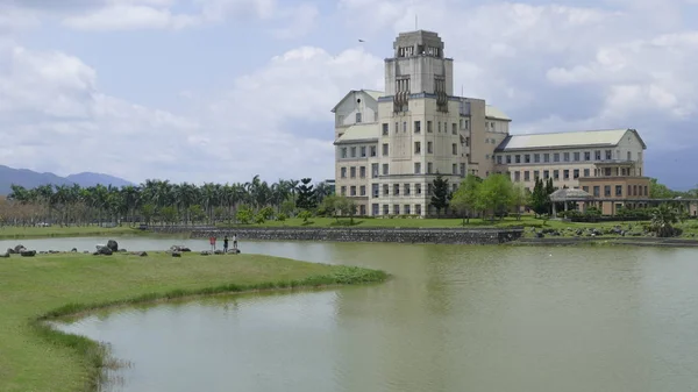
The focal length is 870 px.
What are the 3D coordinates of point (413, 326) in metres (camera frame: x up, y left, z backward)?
(-6.28, -3.11, -41.94)

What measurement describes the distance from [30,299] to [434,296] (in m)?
23.4

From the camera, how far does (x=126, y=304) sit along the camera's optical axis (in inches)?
1858

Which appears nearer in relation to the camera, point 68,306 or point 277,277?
point 68,306

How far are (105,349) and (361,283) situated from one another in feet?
90.7

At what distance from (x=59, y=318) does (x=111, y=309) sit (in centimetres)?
377

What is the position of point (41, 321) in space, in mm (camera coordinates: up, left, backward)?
(-5841, 14305, -40438)

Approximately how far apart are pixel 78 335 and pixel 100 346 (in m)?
1.92

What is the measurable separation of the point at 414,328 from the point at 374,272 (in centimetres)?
2289

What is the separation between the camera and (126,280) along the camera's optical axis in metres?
52.5

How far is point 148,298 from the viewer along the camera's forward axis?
4891 centimetres

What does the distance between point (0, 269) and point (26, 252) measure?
9988mm

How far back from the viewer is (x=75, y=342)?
34750 mm

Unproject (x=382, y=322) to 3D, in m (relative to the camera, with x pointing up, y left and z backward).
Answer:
(-6.26, -1.64, -42.94)

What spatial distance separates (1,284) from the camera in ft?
152

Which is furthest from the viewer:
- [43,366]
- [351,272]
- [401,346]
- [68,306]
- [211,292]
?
[351,272]

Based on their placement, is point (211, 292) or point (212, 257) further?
point (212, 257)

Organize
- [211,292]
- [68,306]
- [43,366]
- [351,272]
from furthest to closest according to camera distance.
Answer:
[351,272], [211,292], [68,306], [43,366]

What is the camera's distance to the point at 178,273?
56781mm

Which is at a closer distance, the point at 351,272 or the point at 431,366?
the point at 431,366

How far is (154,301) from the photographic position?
160 ft

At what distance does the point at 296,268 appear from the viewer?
63844 mm

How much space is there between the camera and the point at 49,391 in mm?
26359
